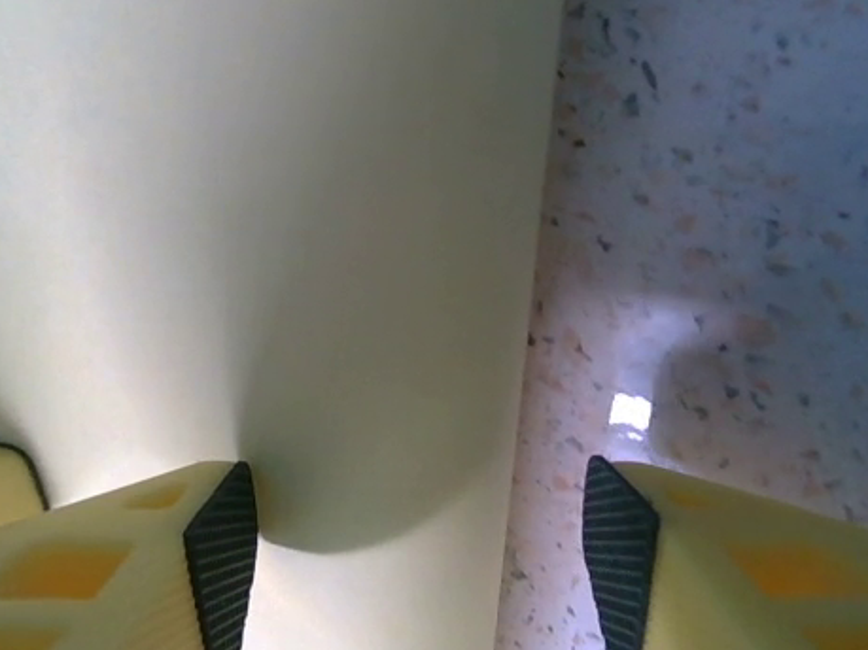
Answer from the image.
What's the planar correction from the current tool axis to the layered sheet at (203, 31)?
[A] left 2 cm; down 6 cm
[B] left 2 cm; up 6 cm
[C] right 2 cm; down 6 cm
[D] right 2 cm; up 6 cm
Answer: B
